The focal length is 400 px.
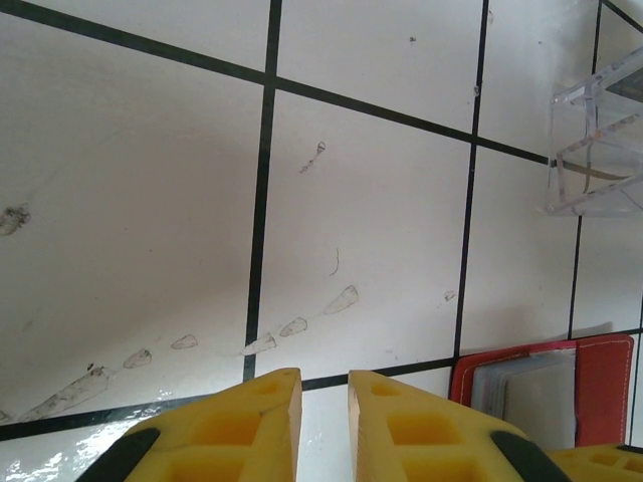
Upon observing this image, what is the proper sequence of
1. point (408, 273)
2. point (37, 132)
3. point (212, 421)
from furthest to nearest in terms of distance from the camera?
point (408, 273) > point (37, 132) > point (212, 421)

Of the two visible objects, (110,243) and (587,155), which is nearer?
(110,243)

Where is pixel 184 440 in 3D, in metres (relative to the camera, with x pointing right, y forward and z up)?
(-0.021, 0.061, -0.031)

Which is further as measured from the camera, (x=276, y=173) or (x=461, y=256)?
(x=461, y=256)

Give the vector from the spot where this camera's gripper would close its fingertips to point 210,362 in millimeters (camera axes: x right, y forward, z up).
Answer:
(-35, 27, -2)

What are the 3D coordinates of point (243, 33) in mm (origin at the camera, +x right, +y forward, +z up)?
(-23, 119, 63)

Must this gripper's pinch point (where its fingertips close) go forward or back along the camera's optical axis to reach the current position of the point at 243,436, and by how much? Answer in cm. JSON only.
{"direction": "back", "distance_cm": 2.2}

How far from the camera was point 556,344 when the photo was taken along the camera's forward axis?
0.716 ft

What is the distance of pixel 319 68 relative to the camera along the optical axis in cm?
13.4

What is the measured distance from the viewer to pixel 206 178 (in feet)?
0.381

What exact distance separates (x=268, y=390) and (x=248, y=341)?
0.158 feet

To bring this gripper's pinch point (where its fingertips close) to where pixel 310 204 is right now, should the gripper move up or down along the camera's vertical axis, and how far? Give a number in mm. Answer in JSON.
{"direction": "up", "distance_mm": 47}

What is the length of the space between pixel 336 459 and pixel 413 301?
0.067 meters

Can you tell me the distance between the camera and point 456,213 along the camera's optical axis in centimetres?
17.4

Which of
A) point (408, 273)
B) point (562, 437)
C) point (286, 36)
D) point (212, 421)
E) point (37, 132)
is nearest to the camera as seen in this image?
point (212, 421)

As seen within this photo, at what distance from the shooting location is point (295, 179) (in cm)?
13.2

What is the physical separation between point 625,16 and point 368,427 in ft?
1.000

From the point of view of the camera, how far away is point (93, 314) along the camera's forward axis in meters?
0.103

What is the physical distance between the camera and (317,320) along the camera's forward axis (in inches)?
5.49

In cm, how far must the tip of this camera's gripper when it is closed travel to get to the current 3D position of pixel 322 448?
6.5

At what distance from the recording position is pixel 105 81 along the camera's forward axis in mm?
101

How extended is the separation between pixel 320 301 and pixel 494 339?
105mm

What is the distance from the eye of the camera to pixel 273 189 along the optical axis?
0.128 metres

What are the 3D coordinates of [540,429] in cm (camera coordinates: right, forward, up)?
(11.1, 19.8, -9.3)

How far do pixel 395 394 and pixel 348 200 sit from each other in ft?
0.263

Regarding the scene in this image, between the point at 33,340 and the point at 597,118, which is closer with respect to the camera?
the point at 33,340

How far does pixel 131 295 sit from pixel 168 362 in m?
0.022
